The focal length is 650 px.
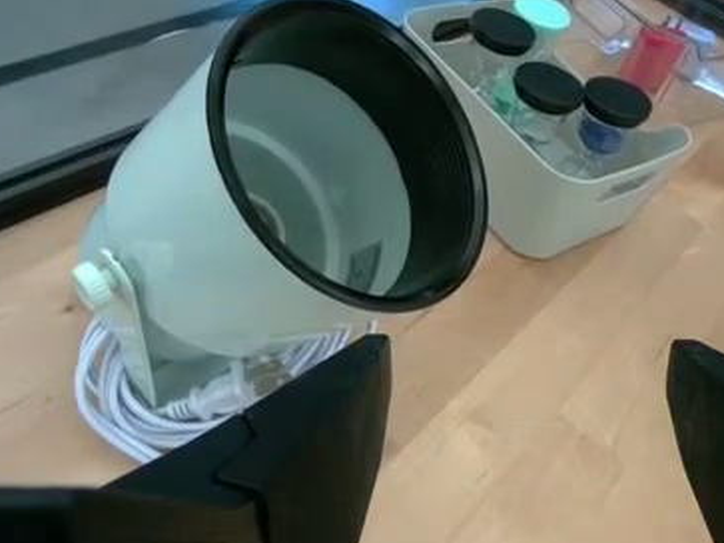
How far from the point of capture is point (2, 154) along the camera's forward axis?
154.9 cm

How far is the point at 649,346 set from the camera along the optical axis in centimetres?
39.5

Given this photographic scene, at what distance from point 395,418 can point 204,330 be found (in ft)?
0.449

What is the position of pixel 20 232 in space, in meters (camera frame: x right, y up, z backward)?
(-0.183, 0.022, -0.384)

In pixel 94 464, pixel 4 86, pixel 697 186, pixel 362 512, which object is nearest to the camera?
pixel 362 512

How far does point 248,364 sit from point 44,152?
1465 millimetres

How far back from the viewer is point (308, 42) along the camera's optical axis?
23.3 cm

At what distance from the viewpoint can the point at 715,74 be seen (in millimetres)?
630

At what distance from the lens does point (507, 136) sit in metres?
0.379

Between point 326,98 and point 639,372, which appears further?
point 639,372

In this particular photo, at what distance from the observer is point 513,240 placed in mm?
424

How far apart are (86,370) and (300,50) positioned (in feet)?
0.563

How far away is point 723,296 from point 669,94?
10.34 inches

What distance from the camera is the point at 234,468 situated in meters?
0.065

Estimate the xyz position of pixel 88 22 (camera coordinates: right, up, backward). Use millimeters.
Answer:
(-751, 695, -1917)

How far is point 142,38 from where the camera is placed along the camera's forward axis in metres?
1.913

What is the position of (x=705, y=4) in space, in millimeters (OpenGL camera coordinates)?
(425, 332, -735)

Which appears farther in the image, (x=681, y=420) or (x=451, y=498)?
(x=451, y=498)

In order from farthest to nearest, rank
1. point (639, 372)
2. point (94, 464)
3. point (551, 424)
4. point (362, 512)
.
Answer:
1. point (639, 372)
2. point (551, 424)
3. point (94, 464)
4. point (362, 512)

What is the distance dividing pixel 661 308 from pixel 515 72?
18.7 centimetres

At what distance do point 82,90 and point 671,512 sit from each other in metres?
1.745

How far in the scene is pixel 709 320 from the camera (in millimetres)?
417

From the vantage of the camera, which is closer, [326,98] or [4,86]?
[326,98]
